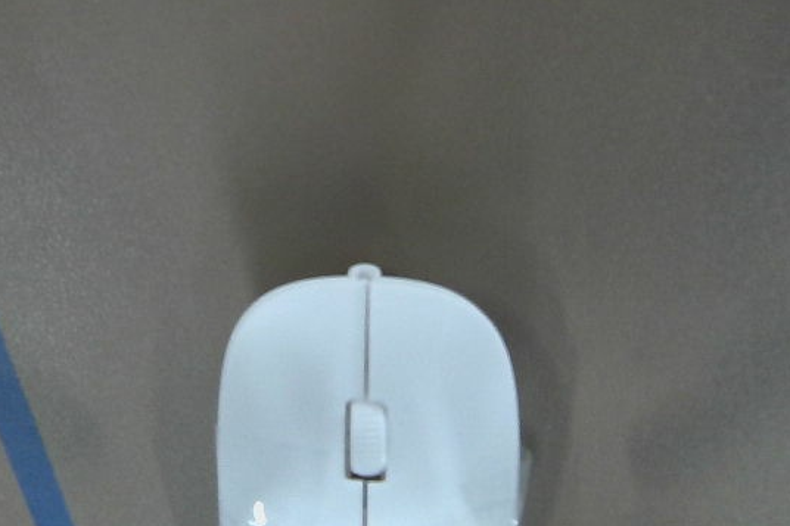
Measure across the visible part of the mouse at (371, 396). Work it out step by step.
True size ≈ 5.6 cm
Edge pixels: (218, 396), (516, 396)
Size in the image = 516 - 218 = 298 px
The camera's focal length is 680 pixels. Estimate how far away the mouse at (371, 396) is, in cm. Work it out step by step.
Distance = focal length · true size / size in the image = 680 · 5.6 / 298 = 12.8 cm
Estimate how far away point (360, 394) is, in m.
0.126
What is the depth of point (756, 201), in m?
0.128
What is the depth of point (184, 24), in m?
0.124
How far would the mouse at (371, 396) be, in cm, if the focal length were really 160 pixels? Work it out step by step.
Distance = focal length · true size / size in the image = 160 · 5.6 / 298 = 3.0 cm
